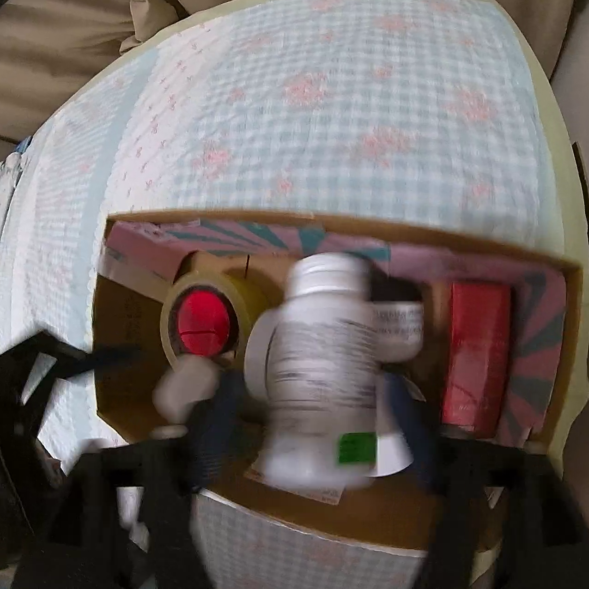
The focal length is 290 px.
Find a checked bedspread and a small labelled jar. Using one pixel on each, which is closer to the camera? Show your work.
Checked bedspread: at (310, 118), depth ≈ 23.7 cm
Small labelled jar: at (398, 330), depth ≈ 16.1 cm
Compare the depths: 16.1 < 23.7
Closer: small labelled jar
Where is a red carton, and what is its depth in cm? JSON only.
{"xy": [476, 354], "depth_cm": 15.3}
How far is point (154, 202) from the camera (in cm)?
29.8
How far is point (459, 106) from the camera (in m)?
0.193
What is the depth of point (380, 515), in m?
0.134
